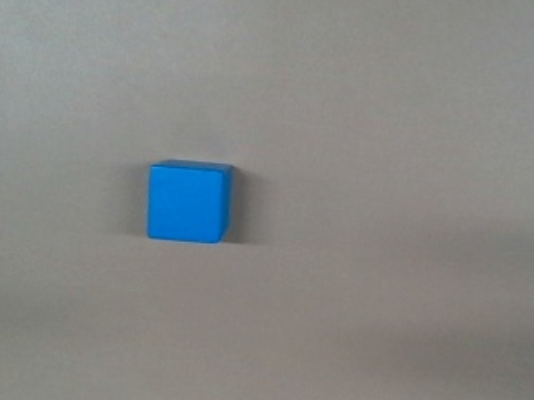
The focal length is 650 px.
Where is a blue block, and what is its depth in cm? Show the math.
Location: (189, 204)
Opposite edges: (149, 199), (229, 203)
Size in the image = sqrt((229 - 149)^2 + (203 - 199)^2) = 80 px
Real size ≈ 5.3 cm
Depth = focal length * real size / size in the image = 650 * 5.3 / 80 = 43.1 cm
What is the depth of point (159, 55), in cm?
45.1
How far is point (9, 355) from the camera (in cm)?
50.3
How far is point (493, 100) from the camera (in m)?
0.46
